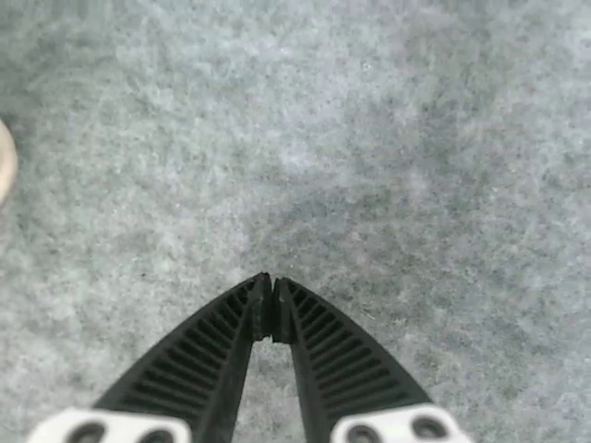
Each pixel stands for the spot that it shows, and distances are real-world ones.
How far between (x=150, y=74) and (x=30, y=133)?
42 mm

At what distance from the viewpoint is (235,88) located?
0.133m

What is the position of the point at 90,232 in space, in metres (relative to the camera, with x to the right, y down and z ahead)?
(-0.066, 0.005, 0.137)

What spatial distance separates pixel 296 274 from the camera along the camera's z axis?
14.1 centimetres

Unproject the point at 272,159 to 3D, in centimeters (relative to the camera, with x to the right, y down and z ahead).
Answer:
(-0.6, -1.9, 13.6)

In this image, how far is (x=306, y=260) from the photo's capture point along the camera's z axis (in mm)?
140

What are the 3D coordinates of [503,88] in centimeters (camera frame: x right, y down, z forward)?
(6.9, -4.2, 13.7)

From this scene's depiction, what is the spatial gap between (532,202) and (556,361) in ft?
0.187

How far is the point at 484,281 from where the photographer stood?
0.473 ft

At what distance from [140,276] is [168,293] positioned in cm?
1.1

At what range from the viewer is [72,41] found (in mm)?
130

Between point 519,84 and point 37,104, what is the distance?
0.506 ft

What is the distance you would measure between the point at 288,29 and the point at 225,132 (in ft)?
0.124

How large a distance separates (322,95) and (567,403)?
138mm

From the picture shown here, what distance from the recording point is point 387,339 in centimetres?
14.4

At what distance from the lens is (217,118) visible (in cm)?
13.4

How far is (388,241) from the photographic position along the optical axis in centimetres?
14.1

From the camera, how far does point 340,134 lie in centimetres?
13.6
